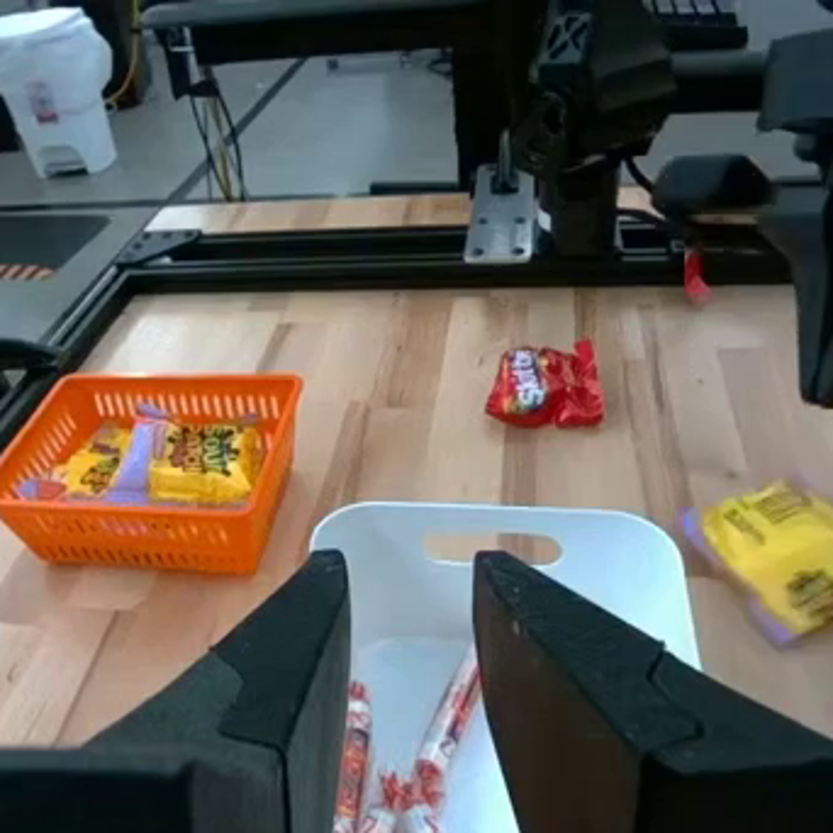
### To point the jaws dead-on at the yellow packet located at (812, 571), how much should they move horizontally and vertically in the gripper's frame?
Right 7.9 in / down 4.6 in

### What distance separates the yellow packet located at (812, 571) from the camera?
13.8 in

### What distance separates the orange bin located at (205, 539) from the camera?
15.3 in

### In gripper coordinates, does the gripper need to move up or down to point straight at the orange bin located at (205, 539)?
Down

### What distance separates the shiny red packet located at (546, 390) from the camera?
18.4 in

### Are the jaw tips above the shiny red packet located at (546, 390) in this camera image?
No

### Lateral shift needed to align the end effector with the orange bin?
Left 3.1 in

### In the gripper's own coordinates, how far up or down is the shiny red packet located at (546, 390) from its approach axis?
Down 2.9 in

